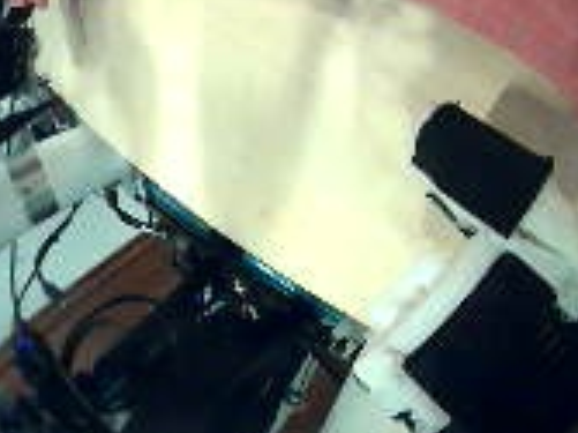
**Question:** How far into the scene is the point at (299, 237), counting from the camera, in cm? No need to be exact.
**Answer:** Approximately 17 centimetres.

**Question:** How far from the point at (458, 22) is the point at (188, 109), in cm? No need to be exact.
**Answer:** Approximately 16 centimetres.

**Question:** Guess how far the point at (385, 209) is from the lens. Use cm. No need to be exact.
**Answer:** Approximately 12 centimetres.

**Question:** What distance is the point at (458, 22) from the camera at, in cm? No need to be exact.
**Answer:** Approximately 6 centimetres.

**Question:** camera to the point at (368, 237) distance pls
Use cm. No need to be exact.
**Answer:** Approximately 14 centimetres.

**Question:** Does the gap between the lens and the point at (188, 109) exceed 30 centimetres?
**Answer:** Nope.

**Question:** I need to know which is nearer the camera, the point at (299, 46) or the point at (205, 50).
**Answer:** The point at (299, 46).

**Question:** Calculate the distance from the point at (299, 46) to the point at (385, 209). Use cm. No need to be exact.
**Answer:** Approximately 9 centimetres.

